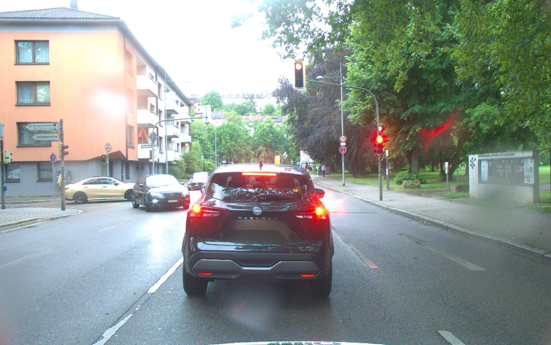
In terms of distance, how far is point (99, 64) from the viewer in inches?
1310

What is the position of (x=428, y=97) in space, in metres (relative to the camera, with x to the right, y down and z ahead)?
(10.68, -4.96, 33.38)

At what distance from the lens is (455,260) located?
8.26 m

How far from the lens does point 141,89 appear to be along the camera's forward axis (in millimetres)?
39007

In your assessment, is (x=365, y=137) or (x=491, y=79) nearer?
(x=491, y=79)

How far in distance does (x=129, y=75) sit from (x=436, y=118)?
76.4 ft

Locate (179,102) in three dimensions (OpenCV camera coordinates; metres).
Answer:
(-13.92, -8.86, 64.05)

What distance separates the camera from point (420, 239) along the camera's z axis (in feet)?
35.1

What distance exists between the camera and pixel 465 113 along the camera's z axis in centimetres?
3187

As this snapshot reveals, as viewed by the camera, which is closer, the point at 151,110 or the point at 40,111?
the point at 40,111

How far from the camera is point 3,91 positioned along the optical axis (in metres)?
32.8

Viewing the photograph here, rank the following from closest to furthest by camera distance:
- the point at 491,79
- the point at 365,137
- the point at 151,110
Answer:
1. the point at 491,79
2. the point at 151,110
3. the point at 365,137

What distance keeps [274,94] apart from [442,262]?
57.3 metres

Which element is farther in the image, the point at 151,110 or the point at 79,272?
the point at 151,110

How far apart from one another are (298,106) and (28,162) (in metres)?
37.8

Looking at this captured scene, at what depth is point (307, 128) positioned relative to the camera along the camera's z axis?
5783cm

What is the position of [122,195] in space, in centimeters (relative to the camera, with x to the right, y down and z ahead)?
(-890, 140, 2623)

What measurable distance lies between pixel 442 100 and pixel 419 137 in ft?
9.48

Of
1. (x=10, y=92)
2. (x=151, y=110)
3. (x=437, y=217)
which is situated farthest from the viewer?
(x=151, y=110)

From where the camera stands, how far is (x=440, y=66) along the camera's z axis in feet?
101

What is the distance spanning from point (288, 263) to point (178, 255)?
4.02m

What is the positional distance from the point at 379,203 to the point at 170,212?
9.56 m

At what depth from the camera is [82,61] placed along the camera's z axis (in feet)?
109
